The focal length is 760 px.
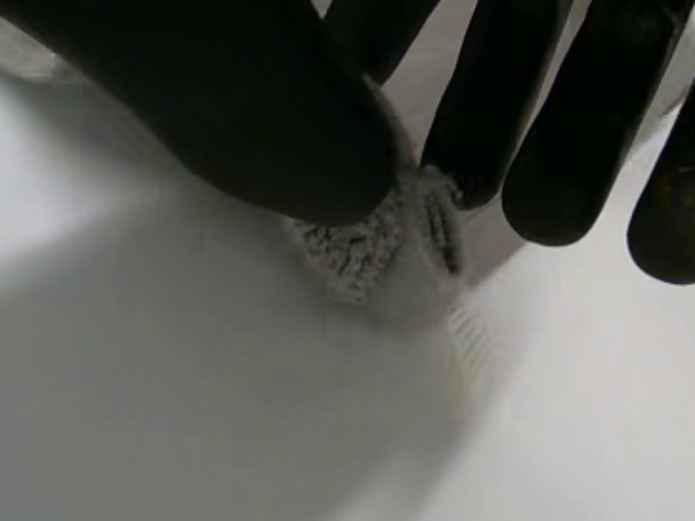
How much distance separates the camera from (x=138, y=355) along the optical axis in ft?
0.545

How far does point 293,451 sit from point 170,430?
2.8 cm

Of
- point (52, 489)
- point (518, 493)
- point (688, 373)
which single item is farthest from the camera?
point (688, 373)

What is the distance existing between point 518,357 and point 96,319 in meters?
0.123

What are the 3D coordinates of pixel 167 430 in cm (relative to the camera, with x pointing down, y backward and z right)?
(3.5, -16.0, -3.7)

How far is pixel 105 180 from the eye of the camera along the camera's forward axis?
18.5 centimetres

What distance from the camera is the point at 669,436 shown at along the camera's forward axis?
24.3 cm

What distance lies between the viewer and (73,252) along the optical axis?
171 mm

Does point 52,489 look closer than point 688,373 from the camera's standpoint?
Yes

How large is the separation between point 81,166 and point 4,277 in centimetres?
3.5

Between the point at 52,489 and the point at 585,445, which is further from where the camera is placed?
the point at 585,445

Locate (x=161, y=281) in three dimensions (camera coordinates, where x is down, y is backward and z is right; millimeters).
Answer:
(5, -178, -42)

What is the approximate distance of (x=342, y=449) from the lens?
178 millimetres

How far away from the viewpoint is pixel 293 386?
181 mm

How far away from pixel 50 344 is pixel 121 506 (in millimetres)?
35

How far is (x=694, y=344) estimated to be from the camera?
0.283m

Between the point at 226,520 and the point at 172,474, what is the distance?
14mm

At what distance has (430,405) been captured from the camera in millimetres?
199

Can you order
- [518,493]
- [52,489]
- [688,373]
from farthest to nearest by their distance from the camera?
[688,373] → [518,493] → [52,489]

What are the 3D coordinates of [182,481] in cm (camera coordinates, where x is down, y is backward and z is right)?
(4.5, -15.6, -3.3)

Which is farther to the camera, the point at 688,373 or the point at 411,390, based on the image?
the point at 688,373

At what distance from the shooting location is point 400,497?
17.9 cm
